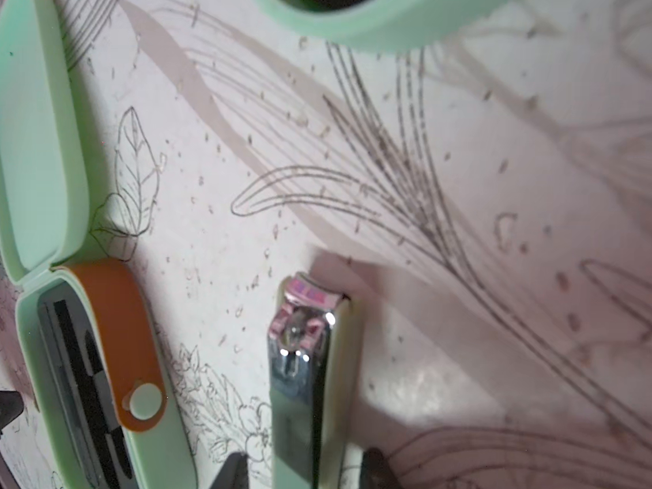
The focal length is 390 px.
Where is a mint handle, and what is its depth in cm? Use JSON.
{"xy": [302, 395], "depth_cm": 8.8}
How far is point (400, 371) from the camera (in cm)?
8.6
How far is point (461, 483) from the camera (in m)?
0.082
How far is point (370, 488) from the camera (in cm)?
8.4
